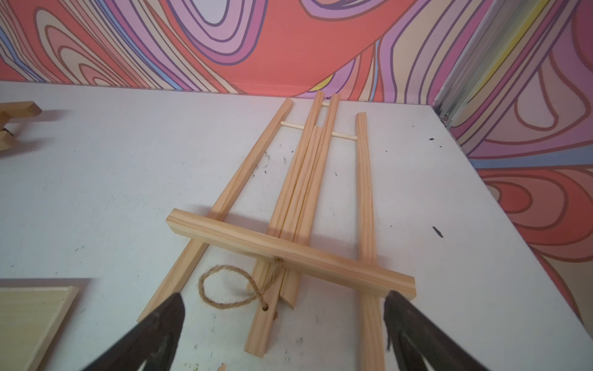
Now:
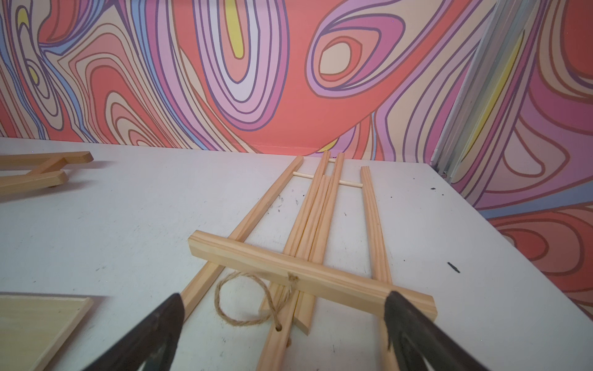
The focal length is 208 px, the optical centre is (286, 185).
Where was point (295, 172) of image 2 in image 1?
[283, 121]
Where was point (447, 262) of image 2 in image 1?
[433, 227]
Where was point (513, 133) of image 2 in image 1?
[536, 73]
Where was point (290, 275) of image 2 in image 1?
[276, 258]
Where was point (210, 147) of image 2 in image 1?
[184, 86]
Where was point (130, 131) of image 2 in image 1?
[80, 65]
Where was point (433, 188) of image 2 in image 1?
[431, 139]
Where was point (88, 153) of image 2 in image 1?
[32, 104]
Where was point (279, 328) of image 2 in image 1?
[265, 308]
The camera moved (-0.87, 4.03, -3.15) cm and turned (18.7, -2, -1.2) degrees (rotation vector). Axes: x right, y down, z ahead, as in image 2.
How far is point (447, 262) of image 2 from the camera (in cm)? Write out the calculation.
Match in image 1: (433, 227)
Lens distortion: small
Without the rotation = (433, 227) rotated by (-18.7, 2, 1.2) degrees = (464, 312)
Parallax in y = 312 - 262 = 50 px
Pixels from centre = 312 - 185 = 127 px
Depth = (focal length × move down - pixels from centre × move ahead) / parallax = (208 × 4.03 - 127 × (-3.15)) / 50 = (838.24 - (-400.05)) / 50 = 1238.29 / 50 = 24.8 cm
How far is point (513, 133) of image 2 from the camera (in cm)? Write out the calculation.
Match in image 1: (536, 73)
Lens distortion: small, but non-square pixels can throw off triangulation
Depth by eye ≈ 32.5 cm
